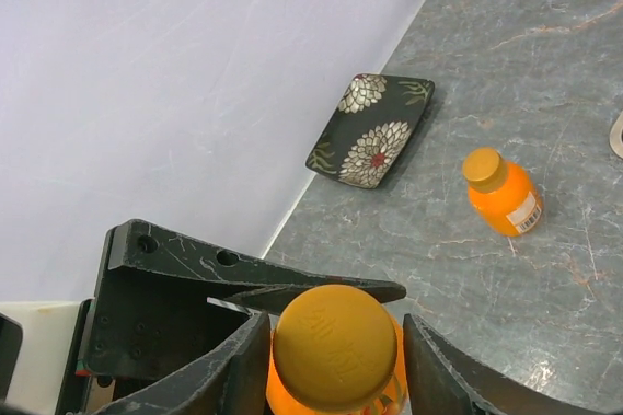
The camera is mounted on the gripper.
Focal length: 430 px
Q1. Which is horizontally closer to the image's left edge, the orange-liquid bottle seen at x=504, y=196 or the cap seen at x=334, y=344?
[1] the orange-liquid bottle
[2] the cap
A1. 2

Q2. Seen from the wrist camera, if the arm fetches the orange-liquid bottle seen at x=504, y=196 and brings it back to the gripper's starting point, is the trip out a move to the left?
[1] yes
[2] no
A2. 2

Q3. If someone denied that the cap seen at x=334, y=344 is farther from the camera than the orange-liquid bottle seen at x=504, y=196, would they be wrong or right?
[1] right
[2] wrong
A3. 1

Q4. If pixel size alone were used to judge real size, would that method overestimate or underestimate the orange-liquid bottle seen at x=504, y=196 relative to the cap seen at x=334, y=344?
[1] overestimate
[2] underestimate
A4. 2

